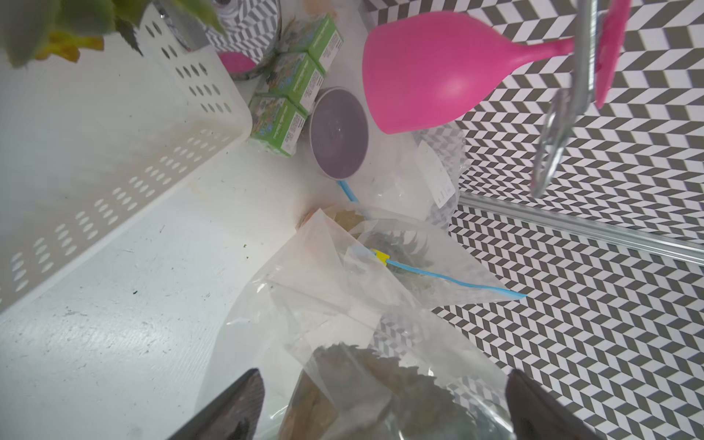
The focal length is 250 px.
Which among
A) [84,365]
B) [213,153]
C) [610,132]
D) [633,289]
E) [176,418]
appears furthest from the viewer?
[633,289]

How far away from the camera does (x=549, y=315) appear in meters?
0.62

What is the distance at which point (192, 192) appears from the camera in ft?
0.96

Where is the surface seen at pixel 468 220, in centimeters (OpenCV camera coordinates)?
(33.1, -3.0, 79.3)

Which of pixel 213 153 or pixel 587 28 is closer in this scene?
pixel 587 28

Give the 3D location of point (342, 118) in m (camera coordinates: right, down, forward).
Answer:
(-0.035, -0.164, 0.383)

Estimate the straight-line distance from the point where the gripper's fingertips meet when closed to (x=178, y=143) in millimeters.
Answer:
285

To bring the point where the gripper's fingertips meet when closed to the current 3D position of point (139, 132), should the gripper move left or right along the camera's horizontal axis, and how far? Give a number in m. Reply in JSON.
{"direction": "left", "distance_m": 0.221}

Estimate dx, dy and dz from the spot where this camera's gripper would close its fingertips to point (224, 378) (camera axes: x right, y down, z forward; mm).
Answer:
(-211, 157, 272)

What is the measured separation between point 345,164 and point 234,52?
189mm

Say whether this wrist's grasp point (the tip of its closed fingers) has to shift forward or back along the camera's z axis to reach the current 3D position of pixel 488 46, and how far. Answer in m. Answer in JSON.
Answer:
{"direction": "forward", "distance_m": 0.090}

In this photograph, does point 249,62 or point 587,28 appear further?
point 249,62

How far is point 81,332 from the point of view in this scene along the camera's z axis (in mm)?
250

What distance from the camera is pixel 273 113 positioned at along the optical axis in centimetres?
27.2

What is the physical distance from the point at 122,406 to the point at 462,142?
702 millimetres

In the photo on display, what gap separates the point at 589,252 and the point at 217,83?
2.678 feet

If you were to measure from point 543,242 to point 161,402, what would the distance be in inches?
33.64

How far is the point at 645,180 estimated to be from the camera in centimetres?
44.4

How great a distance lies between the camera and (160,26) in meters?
0.20

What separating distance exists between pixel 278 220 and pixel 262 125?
14.6cm

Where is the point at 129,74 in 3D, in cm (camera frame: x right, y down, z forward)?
(-21.5, -13.3, 22.4)

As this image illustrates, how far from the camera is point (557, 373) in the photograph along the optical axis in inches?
22.60

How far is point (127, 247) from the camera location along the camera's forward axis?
26.0 centimetres

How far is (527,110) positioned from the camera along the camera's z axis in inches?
17.28

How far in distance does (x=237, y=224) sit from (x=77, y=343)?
18.7cm

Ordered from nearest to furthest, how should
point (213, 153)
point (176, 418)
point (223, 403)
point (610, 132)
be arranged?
point (223, 403)
point (213, 153)
point (176, 418)
point (610, 132)

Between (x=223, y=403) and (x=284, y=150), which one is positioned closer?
(x=223, y=403)
